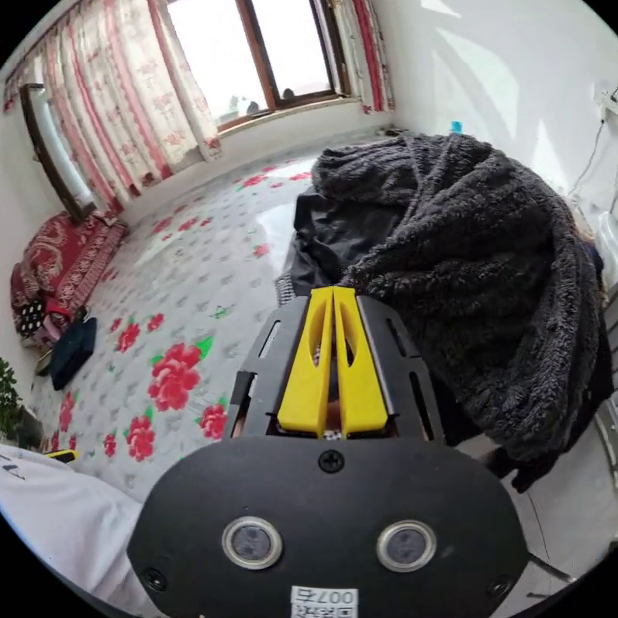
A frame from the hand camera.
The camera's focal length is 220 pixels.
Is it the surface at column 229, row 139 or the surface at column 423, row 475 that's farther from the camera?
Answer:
The surface at column 229, row 139
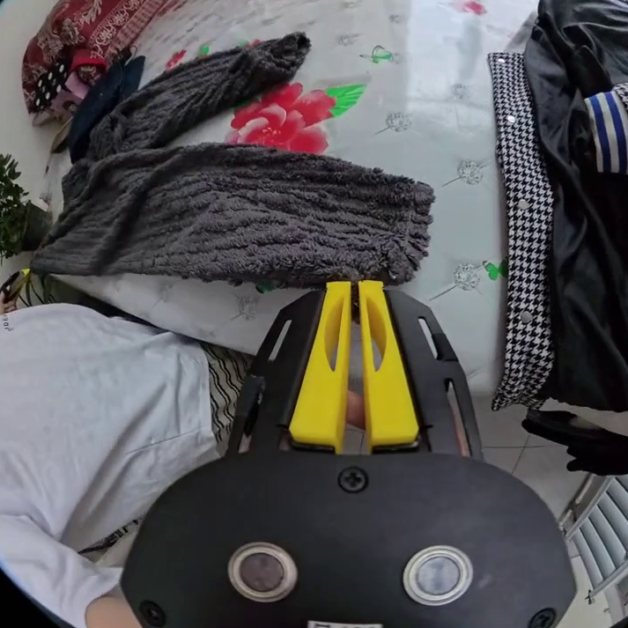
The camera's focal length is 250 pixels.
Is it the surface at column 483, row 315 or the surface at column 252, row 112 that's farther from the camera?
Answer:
The surface at column 252, row 112
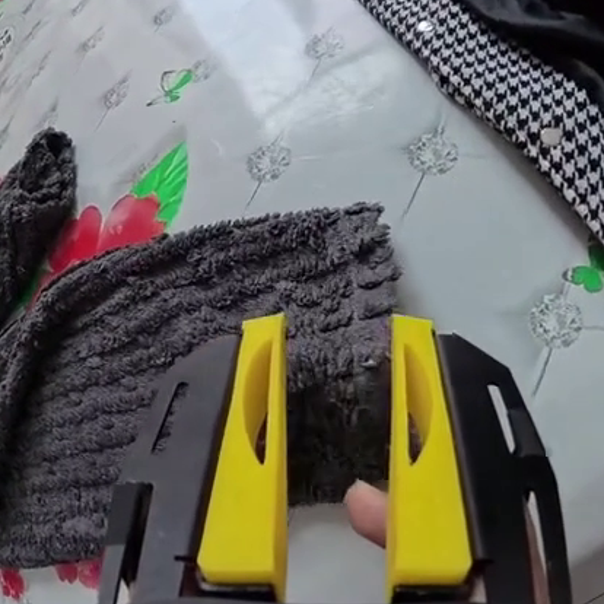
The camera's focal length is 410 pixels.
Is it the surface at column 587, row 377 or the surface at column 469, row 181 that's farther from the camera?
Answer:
The surface at column 469, row 181
